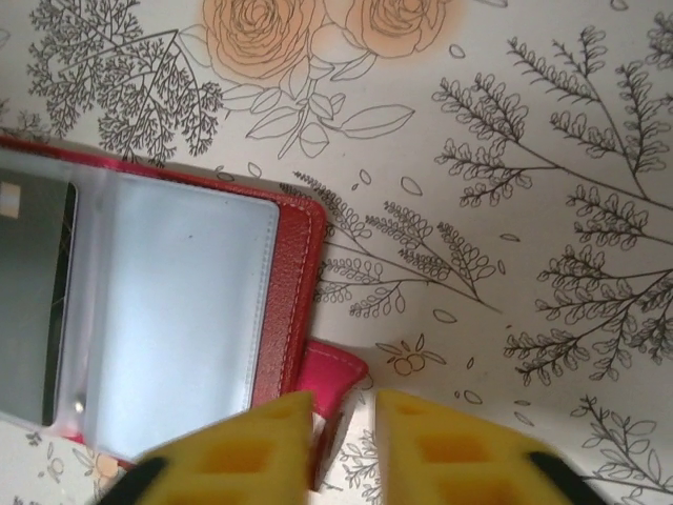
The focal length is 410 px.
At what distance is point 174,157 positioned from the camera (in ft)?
0.436

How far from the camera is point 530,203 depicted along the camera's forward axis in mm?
105

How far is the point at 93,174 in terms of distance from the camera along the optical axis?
133mm

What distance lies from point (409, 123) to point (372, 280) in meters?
0.045

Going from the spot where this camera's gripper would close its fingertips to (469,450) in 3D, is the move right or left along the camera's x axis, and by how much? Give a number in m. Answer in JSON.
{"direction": "right", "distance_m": 0.021}

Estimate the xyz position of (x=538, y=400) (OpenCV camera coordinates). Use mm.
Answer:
(53, 39, 108)

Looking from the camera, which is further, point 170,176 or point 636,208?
point 170,176

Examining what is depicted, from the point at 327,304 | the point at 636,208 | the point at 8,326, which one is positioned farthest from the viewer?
the point at 8,326

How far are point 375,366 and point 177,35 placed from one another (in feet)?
0.394

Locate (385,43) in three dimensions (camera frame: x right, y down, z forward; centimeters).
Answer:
(1.3, -5.7, 11.2)

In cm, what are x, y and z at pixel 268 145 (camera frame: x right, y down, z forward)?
(-2.1, -3.2, 12.4)

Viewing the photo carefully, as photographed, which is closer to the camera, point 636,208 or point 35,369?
point 636,208

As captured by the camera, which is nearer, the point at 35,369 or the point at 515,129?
the point at 515,129

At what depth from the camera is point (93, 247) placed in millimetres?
133

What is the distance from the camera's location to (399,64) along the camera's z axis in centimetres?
11.2

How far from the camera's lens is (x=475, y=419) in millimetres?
75

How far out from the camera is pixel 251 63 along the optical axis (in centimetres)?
12.3

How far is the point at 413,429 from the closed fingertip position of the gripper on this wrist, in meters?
0.026

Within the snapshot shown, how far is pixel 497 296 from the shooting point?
0.109 m

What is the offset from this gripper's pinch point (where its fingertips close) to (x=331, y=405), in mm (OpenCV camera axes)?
(-3, 7, 22)

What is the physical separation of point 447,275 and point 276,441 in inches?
2.53

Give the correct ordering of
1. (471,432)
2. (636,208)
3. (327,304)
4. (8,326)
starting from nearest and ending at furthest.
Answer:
1. (471,432)
2. (636,208)
3. (327,304)
4. (8,326)

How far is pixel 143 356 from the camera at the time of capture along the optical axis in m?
0.132

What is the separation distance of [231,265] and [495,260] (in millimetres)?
74

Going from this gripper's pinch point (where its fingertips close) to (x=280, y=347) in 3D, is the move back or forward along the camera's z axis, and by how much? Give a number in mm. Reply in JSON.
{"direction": "forward", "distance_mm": 26}

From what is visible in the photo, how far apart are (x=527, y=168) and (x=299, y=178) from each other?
0.062 meters

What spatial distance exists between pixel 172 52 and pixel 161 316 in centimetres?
8.4
